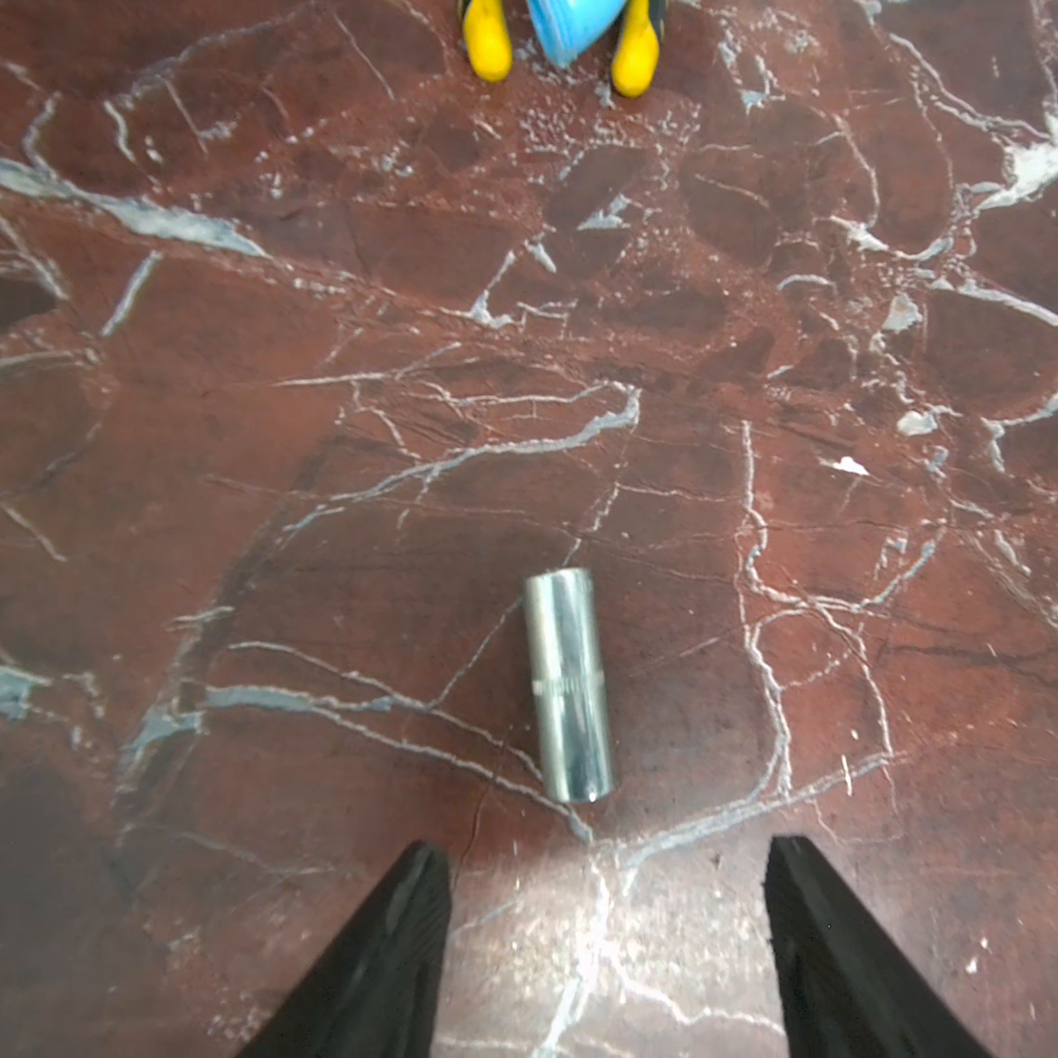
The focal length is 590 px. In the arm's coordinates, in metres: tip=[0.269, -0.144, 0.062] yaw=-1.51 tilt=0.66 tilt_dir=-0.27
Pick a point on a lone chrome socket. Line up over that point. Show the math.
Lone chrome socket: at (570, 686)
Going straight down, the gripper lands at: (566, 798)
Offset right in the picture ≈ 0.001 m
Offset up in the picture ≈ 0.023 m
Picture right, in the arm's axes = (cos(yaw), sin(yaw)) = (cos(-1.51), sin(-1.51)) = (0.061, -0.998)
Picture up, in the arm's axes = (-sin(yaw), cos(yaw)) = (0.998, 0.061)
Move = offset right · picture right + offset up · picture up = 0.001 · (0.061, -0.998) + 0.023 · (0.998, 0.061) = (0.023, 0.000) m
New position = tip + move = (0.269, -0.144) + (0.023, 0.000) = (0.292, -0.144) m
Distance to move = √(0.023² + 0.000²) = 0.023 m
Lined up before moving (within 0.02 m)? 0.023 ≥ 0.02, so no
